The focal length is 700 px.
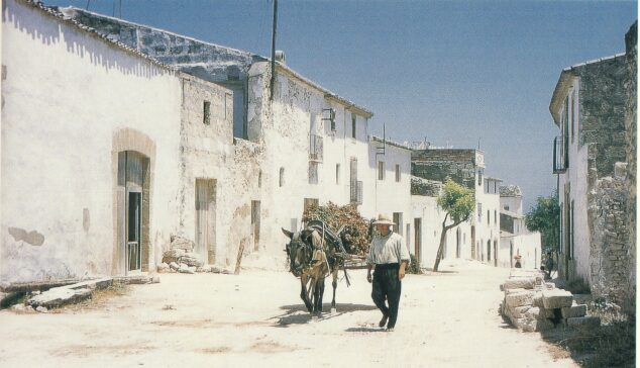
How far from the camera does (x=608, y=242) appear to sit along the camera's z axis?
11828mm

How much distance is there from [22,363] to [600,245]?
30.0ft

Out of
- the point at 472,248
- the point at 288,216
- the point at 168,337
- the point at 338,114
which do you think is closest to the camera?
the point at 168,337

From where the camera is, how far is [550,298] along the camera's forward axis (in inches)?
350

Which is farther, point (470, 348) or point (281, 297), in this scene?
point (281, 297)

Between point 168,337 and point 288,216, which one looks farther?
point 288,216

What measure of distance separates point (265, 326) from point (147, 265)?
682 centimetres

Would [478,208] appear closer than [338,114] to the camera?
No

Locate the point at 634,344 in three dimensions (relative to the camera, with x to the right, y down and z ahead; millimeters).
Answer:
(3224, 1640, 7195)

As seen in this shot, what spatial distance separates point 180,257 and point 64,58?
242 inches

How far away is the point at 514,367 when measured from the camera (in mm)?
6902

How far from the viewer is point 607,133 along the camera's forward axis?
1536 centimetres

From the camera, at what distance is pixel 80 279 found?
12625 mm

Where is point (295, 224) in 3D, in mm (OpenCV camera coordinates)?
(-915, 1512, 25953)

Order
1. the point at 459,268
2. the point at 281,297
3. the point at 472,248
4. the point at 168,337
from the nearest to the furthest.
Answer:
1. the point at 168,337
2. the point at 281,297
3. the point at 459,268
4. the point at 472,248

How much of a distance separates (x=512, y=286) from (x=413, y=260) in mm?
14196

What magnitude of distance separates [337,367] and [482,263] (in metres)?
39.4

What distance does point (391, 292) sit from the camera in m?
9.25

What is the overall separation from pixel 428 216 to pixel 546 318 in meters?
31.0

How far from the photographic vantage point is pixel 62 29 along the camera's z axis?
1217cm

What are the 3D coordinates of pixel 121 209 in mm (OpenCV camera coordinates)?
(-4191, 544, 14828)

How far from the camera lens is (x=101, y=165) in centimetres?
1360

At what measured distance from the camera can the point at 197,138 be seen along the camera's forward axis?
18422mm
